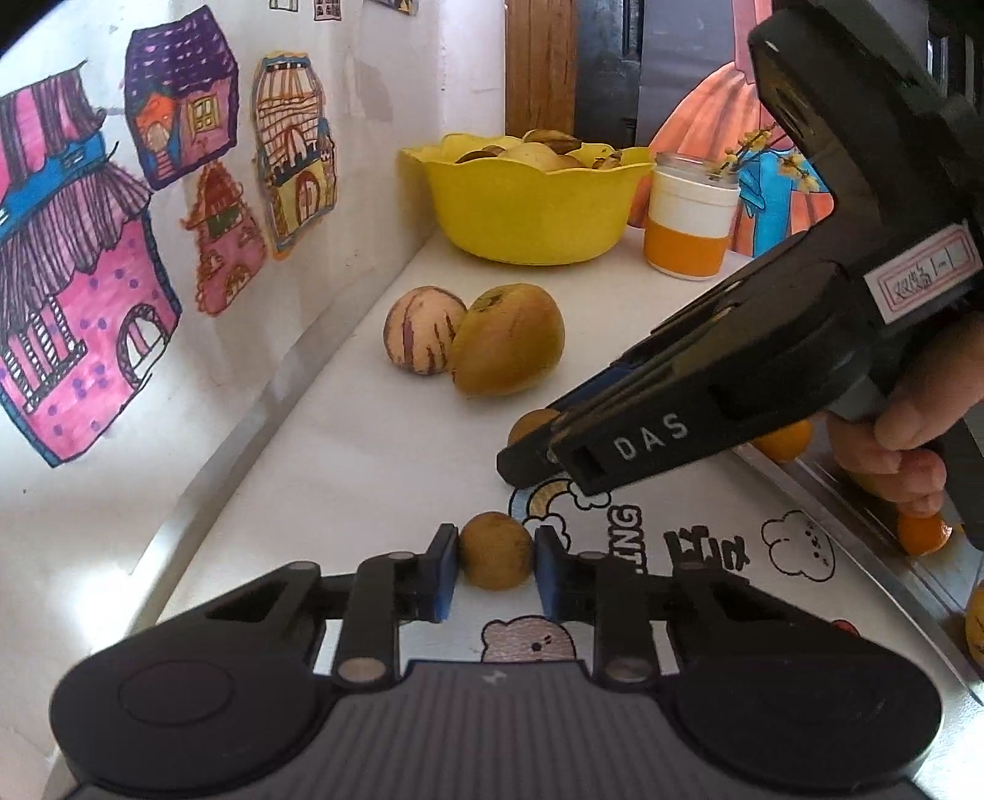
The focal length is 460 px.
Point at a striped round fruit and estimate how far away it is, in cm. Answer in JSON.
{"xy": [425, 317], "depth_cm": 22.6}
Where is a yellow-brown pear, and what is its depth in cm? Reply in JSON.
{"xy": [507, 343], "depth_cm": 20.7}
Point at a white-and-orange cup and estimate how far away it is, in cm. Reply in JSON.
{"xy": [692, 204], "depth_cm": 31.3}
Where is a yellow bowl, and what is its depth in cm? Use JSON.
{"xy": [510, 212], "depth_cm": 30.0}
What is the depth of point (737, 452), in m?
0.193
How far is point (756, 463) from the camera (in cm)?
18.5
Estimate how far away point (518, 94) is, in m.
0.383
